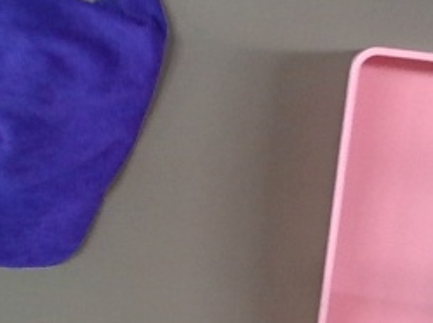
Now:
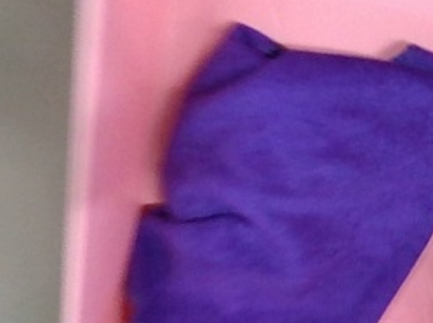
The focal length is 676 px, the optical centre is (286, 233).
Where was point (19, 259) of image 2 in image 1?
out of view
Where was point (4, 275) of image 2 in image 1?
out of view
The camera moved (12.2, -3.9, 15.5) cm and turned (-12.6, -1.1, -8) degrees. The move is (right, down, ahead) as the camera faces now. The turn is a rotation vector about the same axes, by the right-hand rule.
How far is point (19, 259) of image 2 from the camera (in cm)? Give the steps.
Match in image 1: out of view, so can't triangulate
Depth ≈ 43.0 cm
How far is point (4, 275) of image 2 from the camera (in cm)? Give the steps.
Match in image 1: out of view, so can't triangulate
Depth ≈ 43.8 cm
